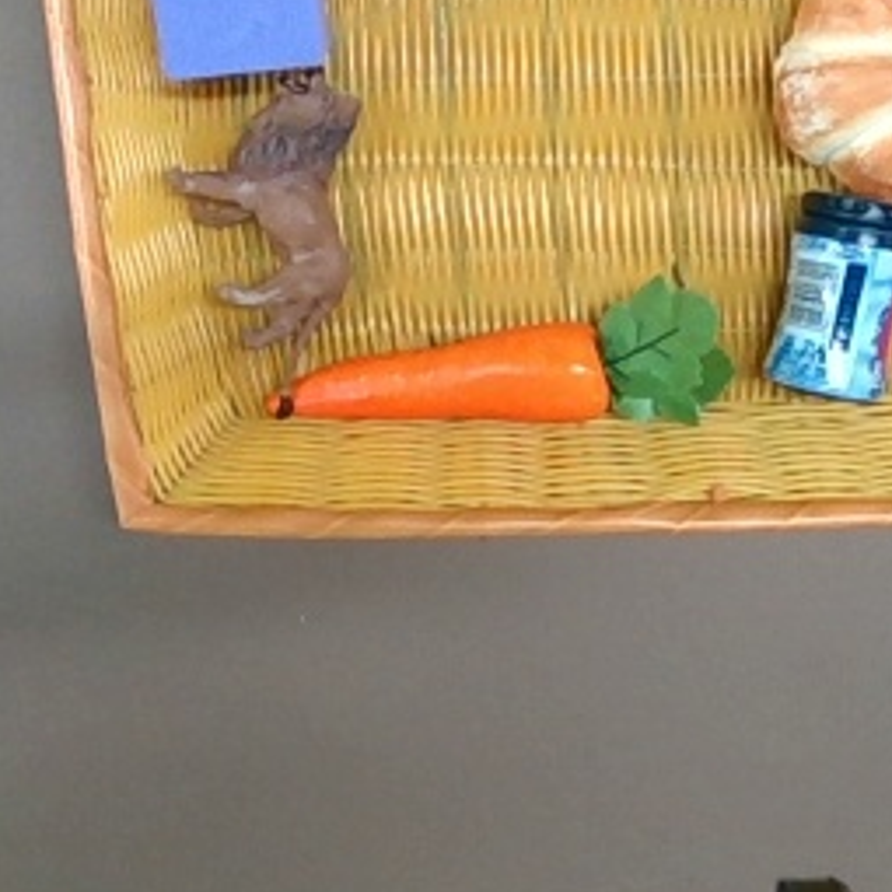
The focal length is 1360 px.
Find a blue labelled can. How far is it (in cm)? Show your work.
Pixel: (851, 246)
Edges: (823, 392), (865, 200)
Size in pixels = sqrt((865 - 823)**2 + (392 - 200)**2) = 197 px
True size ~ 7.6 cm
Distance = focal length * true size / size in pixels = 1360 * 7.6 / 197 = 52.5 cm
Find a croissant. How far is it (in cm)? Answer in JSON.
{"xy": [865, 110], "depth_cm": 50.8}
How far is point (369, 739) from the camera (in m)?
0.614
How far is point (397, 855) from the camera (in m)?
0.624
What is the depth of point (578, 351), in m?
0.545
